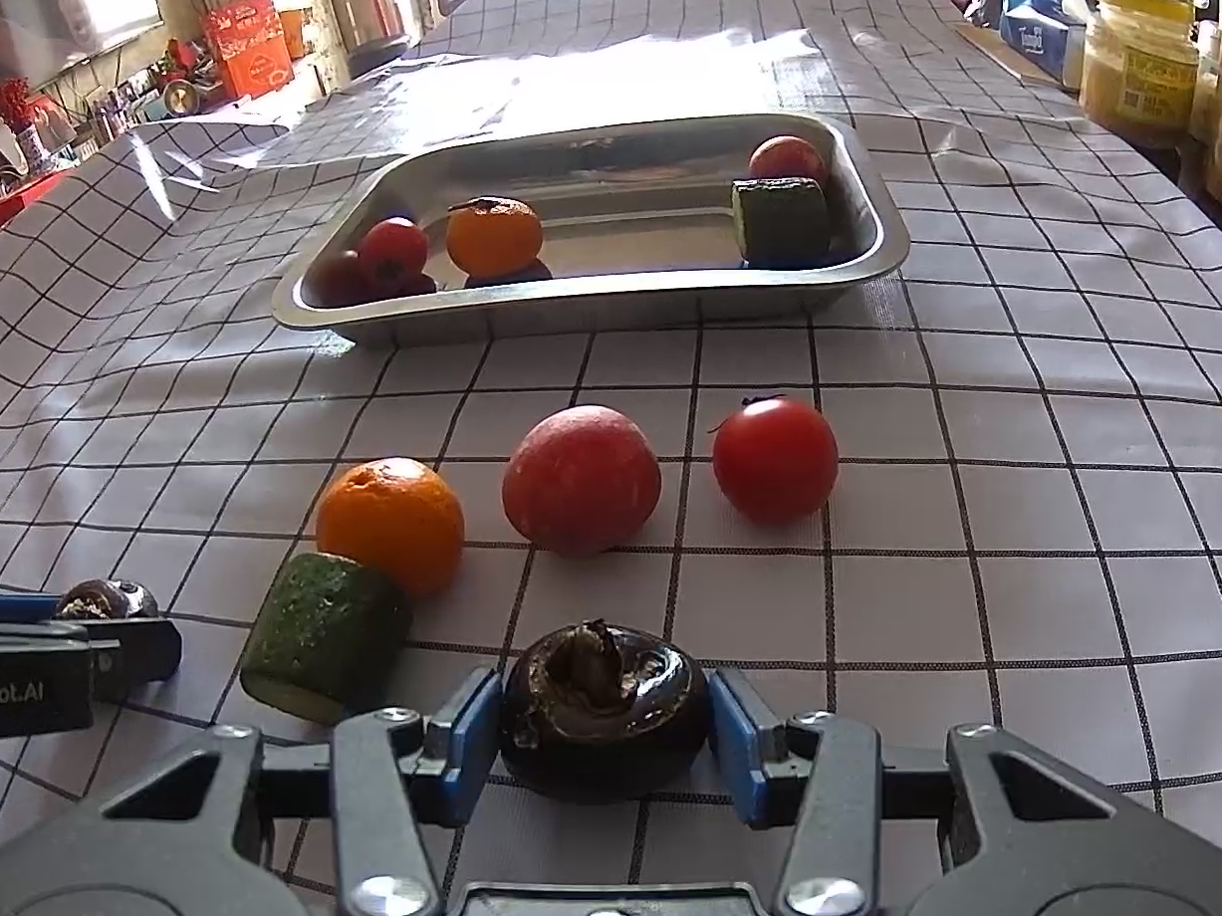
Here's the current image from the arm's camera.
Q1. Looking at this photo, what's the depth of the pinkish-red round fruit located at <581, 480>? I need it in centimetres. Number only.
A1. 18

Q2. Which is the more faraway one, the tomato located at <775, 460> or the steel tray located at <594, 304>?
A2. steel tray

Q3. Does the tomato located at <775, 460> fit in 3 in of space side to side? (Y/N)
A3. Y

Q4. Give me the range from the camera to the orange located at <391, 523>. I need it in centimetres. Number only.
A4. 18

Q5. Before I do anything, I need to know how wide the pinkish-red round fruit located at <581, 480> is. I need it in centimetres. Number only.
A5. 4

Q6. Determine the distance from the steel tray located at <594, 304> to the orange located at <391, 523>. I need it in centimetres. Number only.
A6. 12

